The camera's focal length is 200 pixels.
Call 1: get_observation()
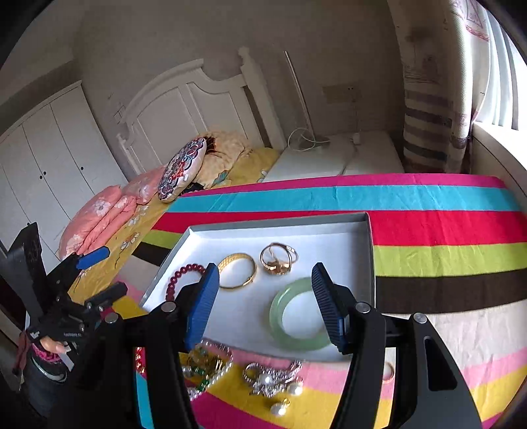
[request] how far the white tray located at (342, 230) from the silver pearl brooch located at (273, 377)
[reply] Around 7.4in
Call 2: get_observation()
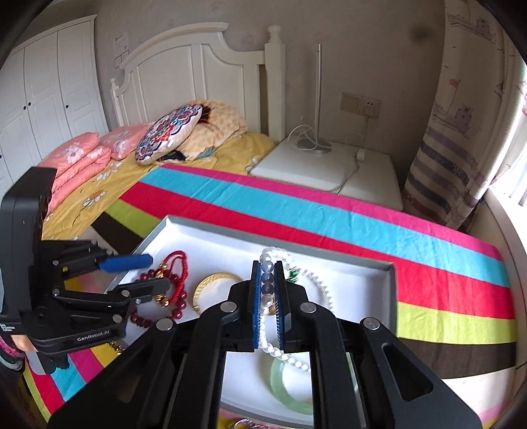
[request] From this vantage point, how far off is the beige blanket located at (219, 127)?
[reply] Around 33.3in
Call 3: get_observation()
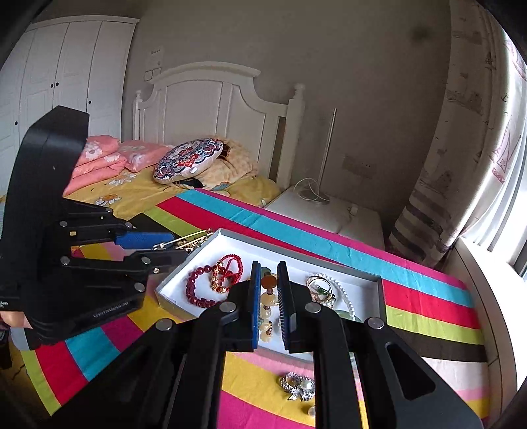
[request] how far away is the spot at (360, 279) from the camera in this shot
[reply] Around 11.7in
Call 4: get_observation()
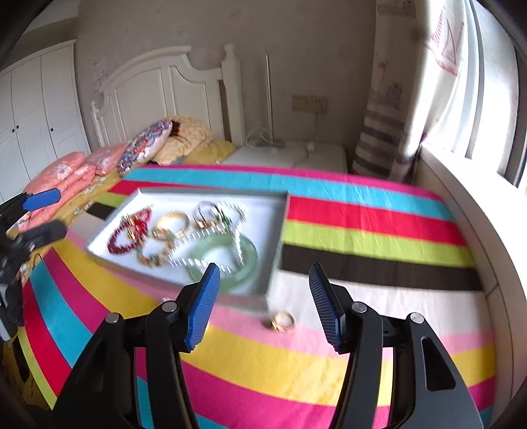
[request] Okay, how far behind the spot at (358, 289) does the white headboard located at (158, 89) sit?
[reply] Around 30.5in
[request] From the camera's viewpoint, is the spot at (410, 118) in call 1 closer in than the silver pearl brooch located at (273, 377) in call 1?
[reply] No
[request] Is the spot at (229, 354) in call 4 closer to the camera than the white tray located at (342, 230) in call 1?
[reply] Yes
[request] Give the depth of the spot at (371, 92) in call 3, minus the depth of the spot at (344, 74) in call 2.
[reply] 4.0in
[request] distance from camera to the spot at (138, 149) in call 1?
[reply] Around 58.2in
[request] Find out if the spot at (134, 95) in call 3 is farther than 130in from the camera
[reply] No
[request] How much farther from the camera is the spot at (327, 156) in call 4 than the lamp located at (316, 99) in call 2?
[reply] 4.3in
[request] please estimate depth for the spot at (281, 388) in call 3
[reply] Around 6.2in
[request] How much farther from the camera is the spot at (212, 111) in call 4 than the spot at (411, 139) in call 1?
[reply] 19.3in
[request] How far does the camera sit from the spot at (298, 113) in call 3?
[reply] Around 36.1in
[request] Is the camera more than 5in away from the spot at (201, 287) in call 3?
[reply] Yes
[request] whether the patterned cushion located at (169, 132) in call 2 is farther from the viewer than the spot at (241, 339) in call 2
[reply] Yes
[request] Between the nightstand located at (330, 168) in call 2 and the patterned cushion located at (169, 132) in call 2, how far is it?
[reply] Around 24.4in
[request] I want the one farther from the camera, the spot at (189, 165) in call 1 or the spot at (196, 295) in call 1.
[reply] The spot at (189, 165) in call 1
